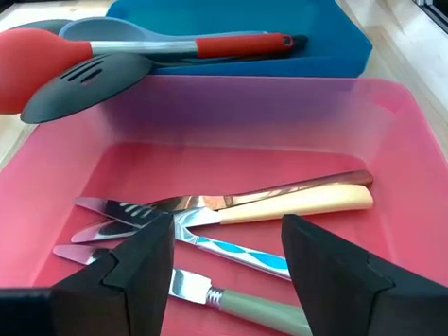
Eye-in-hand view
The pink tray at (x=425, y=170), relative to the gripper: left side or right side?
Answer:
right
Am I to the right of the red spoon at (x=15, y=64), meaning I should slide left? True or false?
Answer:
true
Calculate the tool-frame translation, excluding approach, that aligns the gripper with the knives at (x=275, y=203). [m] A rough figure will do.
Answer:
0.04 metres right, 0.04 metres down
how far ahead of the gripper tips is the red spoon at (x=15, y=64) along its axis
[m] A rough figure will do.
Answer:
0.16 metres
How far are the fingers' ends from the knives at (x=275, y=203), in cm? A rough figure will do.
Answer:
12 centimetres
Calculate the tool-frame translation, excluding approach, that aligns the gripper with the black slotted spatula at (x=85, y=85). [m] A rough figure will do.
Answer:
0.09 metres left, 0.04 metres up
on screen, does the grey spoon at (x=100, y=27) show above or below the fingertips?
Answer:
above
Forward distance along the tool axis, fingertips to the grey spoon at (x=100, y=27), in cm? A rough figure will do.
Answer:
20 centimetres
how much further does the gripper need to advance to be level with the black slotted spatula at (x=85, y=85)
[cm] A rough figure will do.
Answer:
12 centimetres
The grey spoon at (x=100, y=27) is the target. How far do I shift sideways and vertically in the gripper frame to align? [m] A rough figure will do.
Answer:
0.10 metres left, 0.08 metres up
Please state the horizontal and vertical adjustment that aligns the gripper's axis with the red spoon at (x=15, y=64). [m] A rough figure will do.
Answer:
0.16 metres left, 0.05 metres up
